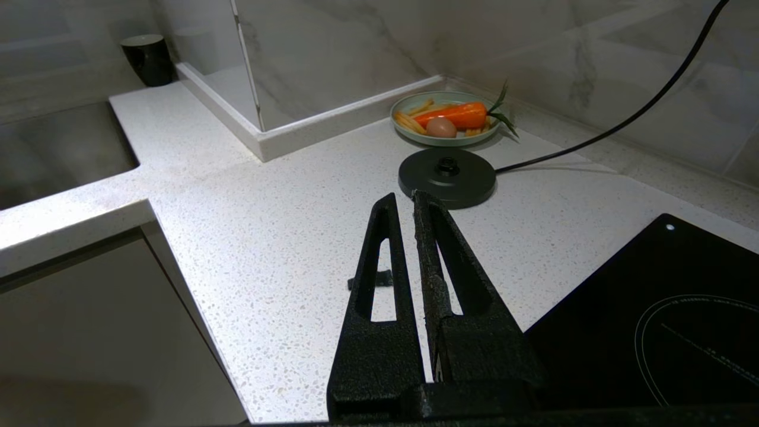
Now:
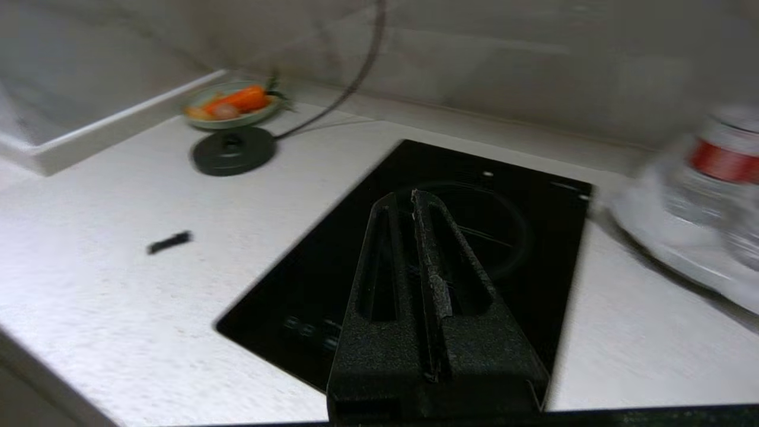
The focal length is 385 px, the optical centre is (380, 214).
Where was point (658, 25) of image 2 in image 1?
out of view
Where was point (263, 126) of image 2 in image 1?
[477, 151]
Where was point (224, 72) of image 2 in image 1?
[439, 79]
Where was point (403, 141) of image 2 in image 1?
[662, 215]
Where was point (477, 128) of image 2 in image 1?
out of view
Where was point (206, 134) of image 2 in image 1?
[415, 148]
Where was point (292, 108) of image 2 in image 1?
[511, 135]
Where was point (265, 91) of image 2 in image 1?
[488, 111]
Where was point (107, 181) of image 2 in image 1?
[313, 182]
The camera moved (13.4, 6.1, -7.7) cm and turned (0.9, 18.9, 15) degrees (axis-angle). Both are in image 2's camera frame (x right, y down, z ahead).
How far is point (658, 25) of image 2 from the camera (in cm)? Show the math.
Same point in image 1: out of view, so can't triangulate
Estimated depth ~ 46.8 cm
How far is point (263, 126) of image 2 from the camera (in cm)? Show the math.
Same point in image 1: (477, 151)
Lens distortion: small
With the camera's turn undone = (477, 151) rotated by (-0.9, -18.9, -15) degrees = (331, 152)
Parallax in x = 331 - 263 = 68 px
Pixels from centre = 331 - 380 = -49 px
Depth = (focal length * move right - pixels from centre * move ahead) / parallax = (385 * 13.4 - (-49) * (-7.7)) / 68 = (5159 - 377.3) / 68 = 4781.7 / 68 = 70.3 cm
